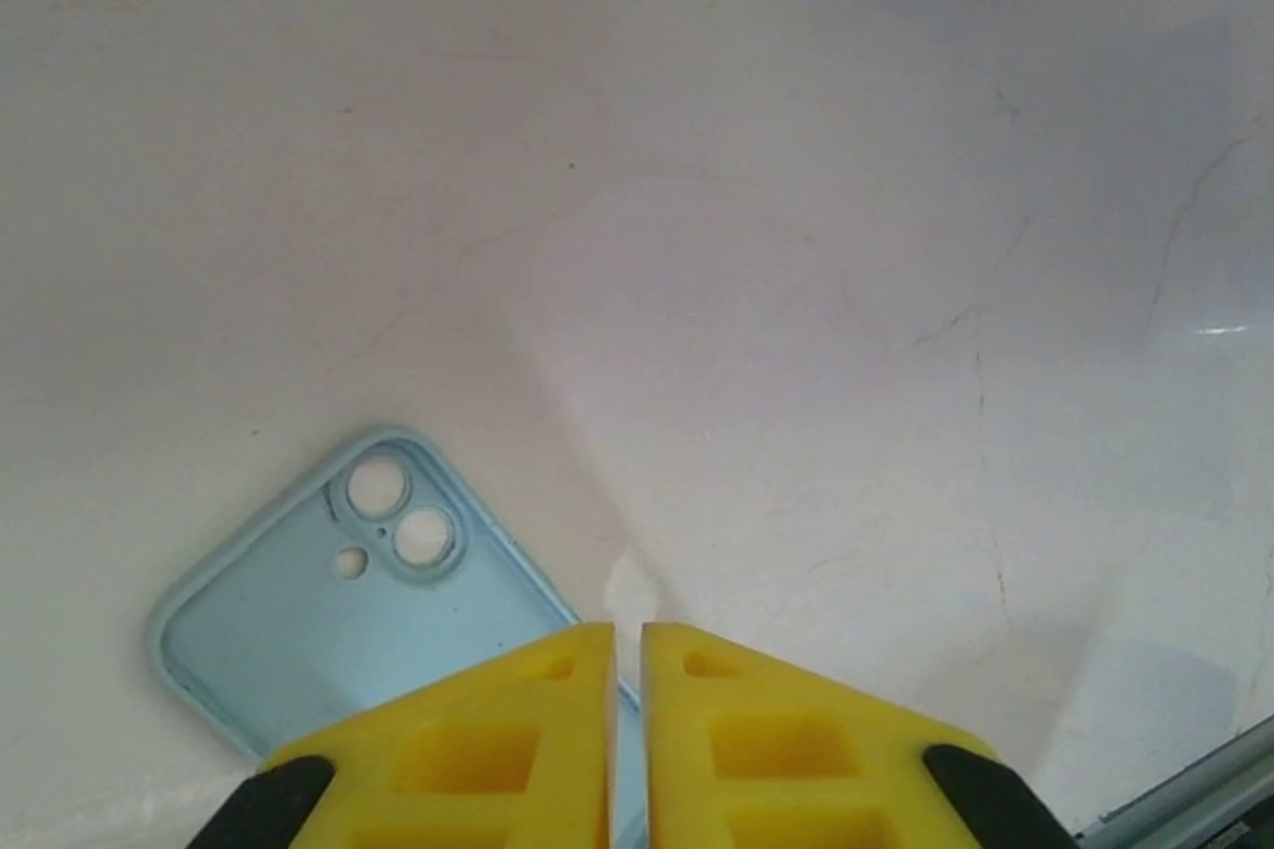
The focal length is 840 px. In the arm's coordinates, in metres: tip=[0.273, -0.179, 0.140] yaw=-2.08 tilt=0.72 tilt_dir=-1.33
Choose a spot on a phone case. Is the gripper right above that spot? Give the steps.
Phone case: pixel (336, 599)
Going straight down, the gripper lands at: (345, 511)
Error right in the image ≈ -0.002 m
Error up in the image ≈ -0.021 m
Image right, in the arm's axes = (cos(yaw), sin(yaw)) = (cos(-2.08), sin(-2.08)) = (-0.487, -0.873)
Image up, in the arm's axes = (-sin(yaw), cos(yaw)) = (0.873, -0.487)
Move = error right × image right + error up × image up = -0.002 × (-0.487, -0.873) + (-0.021) × (0.873, -0.487) = (-0.017, 0.012) m
Goal = tip + move = (0.273, -0.179) + (-0.017, 0.012) = (0.256, -0.167) m
Length of the move = √((-0.017)² + 0.012²) = 0.021 m
Lined up (within 0.02 m)? 0.021 ≥ 0.02, so no
